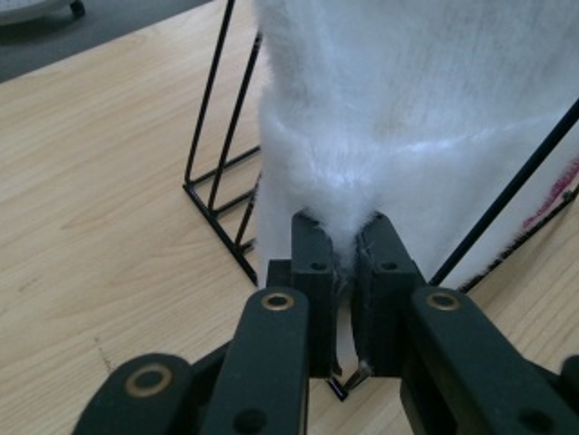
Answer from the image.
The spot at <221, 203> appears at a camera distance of 9.8 inches.
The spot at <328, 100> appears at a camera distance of 3.6 inches.
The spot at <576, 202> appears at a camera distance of 9.5 inches.
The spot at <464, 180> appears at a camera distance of 4.5 inches.
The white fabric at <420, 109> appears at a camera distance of 4.0 inches.
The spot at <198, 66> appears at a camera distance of 13.3 inches.
